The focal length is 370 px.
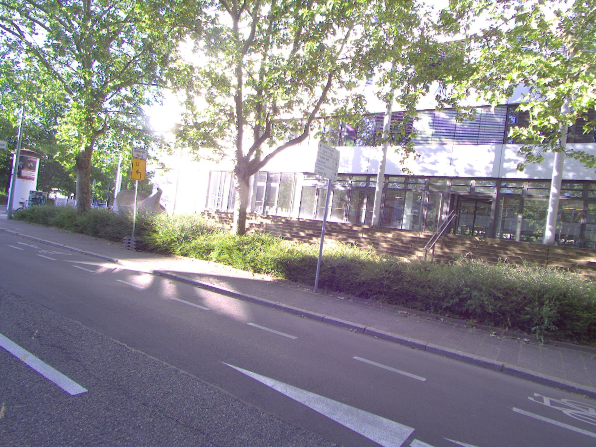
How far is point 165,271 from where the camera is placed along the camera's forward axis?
10.1 m

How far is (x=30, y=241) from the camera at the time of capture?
45.7ft

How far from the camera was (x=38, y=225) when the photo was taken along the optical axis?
18.6 m

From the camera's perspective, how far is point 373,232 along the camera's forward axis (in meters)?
17.3

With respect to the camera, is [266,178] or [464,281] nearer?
[464,281]

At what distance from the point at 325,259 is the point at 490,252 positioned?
26.1 feet

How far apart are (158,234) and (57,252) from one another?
9.77 ft

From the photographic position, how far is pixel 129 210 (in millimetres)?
14912

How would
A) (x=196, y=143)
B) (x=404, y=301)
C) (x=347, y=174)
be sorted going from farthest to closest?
1. (x=347, y=174)
2. (x=196, y=143)
3. (x=404, y=301)

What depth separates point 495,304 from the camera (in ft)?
23.5

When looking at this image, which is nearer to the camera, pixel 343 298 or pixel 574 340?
pixel 574 340

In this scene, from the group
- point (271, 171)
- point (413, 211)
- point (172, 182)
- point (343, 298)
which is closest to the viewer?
point (343, 298)

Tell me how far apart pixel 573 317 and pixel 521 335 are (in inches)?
36.7

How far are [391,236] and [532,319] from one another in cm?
1020

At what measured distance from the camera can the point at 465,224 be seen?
51.8m

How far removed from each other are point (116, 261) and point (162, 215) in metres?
6.19

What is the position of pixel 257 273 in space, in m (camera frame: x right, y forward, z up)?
(-1.15, 10.70, -1.41)

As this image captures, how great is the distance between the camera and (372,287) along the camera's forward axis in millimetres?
8591

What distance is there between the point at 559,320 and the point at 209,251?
30.7ft

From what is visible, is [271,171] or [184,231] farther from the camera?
[271,171]

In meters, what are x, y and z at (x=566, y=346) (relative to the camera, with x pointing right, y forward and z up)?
(4.83, 6.30, -2.13)

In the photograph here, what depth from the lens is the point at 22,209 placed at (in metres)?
21.5

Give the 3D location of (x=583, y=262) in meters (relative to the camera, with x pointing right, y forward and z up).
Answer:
(10.04, 12.37, -1.30)
